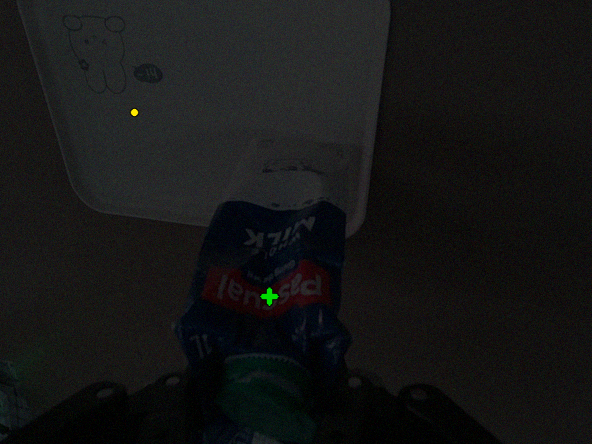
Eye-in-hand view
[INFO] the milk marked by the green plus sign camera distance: 0.136 metres
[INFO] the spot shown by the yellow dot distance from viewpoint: 0.332 metres
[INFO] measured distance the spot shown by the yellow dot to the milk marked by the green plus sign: 0.275 metres
